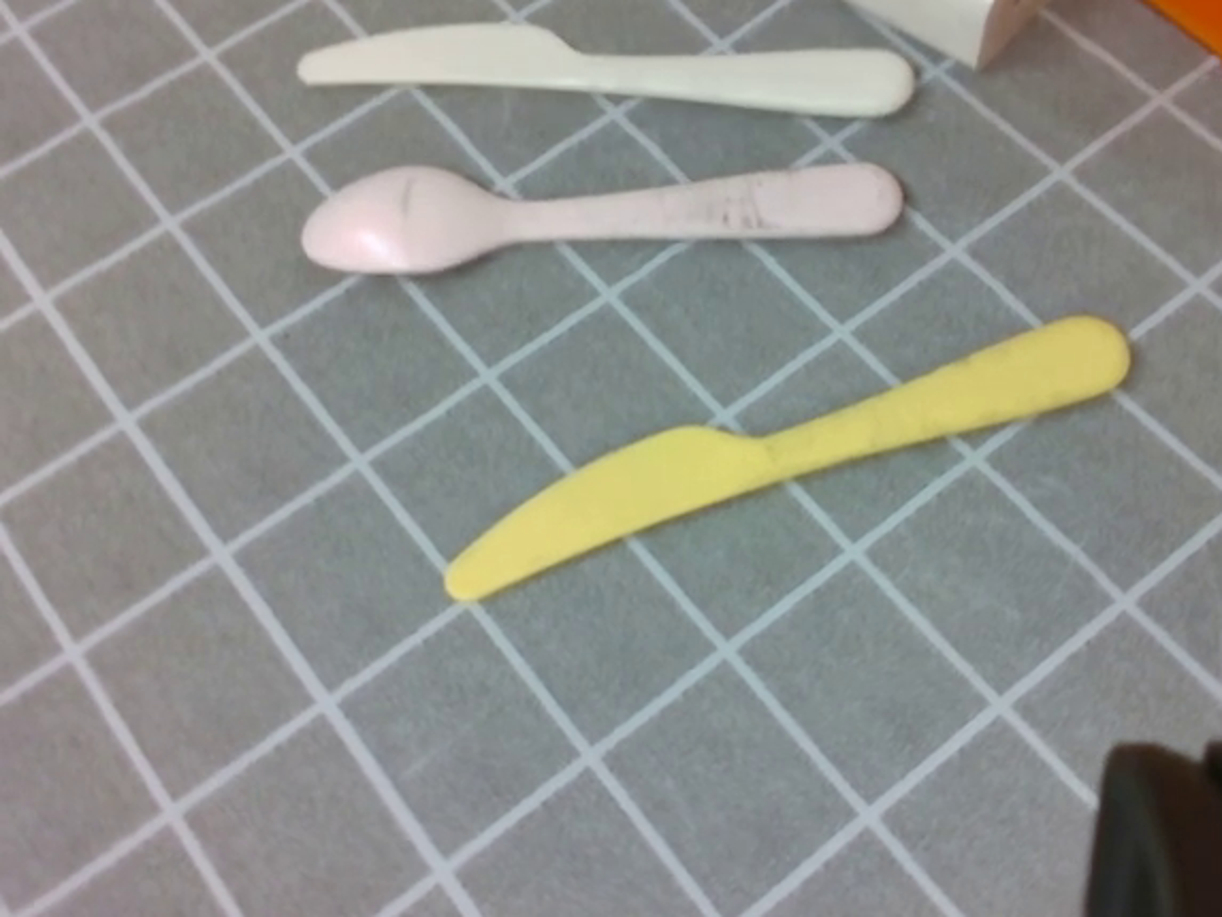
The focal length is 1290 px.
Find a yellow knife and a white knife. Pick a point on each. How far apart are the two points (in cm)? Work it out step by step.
Yellow knife: pixel (1063, 363), depth ≈ 32.6 cm
White knife: pixel (822, 82), depth ≈ 37.1 cm
Gap in the image plane ≈ 10.2 cm
Depth gap = 37.1 - 32.6 = 4.5 cm
Total distance = √(gap in the image plane² + depth gap²) = √(10.2² + 4.5²) = 11.1 cm
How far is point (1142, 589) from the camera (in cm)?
30.5
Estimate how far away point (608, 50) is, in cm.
38.7
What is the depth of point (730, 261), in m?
0.352
